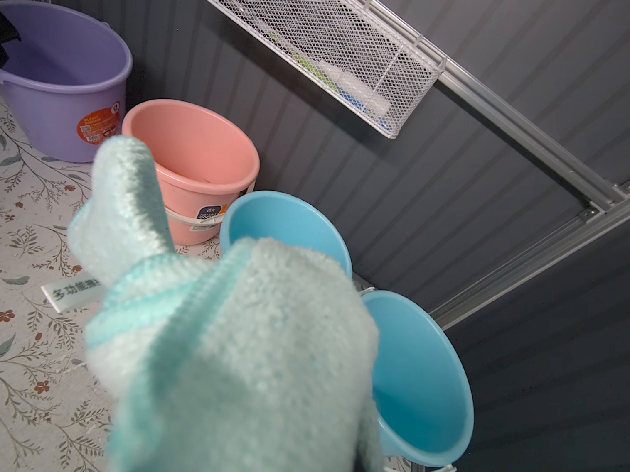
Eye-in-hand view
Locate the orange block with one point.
can't see any orange block
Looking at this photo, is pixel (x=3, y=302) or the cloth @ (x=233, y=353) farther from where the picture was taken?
pixel (x=3, y=302)
